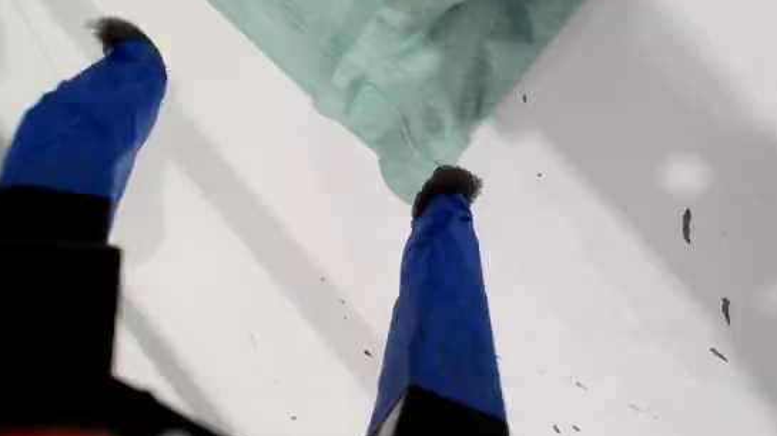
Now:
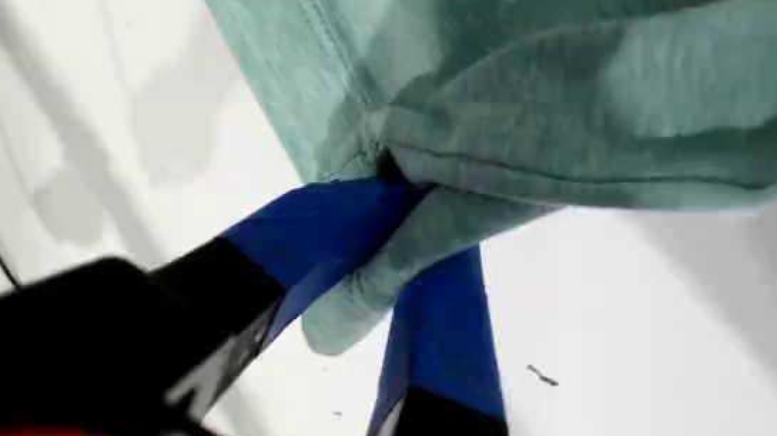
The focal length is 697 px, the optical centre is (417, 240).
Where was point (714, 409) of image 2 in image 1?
[504, 307]
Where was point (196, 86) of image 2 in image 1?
[137, 182]
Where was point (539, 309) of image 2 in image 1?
[384, 273]
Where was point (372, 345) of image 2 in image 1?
[297, 352]
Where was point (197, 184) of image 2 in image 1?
[154, 260]
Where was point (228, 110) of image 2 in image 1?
[161, 193]
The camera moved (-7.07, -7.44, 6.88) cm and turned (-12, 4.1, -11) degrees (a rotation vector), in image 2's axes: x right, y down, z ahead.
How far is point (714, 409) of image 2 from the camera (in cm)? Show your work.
Same point in image 1: (504, 307)
Lens distortion: small
With the camera's turn undone = (504, 307) rotated by (12, -4.1, 11) degrees = (454, 172)
Parallax in x = 454 - 714 = -260 px
Pixels from centre = 454 - 417 = 37 px
Depth = (focal length * move right - pixels from centre * move ahead) / parallax = (697 * (-7.07) - 37 * 6.88) / (-260) = (-4927.79 - 254.56) / (-260) = -5182.35 / (-260) = 19.9 cm
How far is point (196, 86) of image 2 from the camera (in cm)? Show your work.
Same point in image 1: (137, 182)
Lens distortion: small
With the camera's turn undone = (137, 182) rotated by (12, -4.1, 11) degrees = (94, -37)
Parallax in y = -37 - 86 = -123 px
Pixels from centre = -37 - 240 = -277 px
Depth = (focal length * move down - pixels from centre * move ahead) / parallax = (697 * (-7.44) - (-277) * 6.88) / (-123) = (-5185.68 - (-1905.76)) / (-123) = -3279.92 / (-123) = 26.7 cm
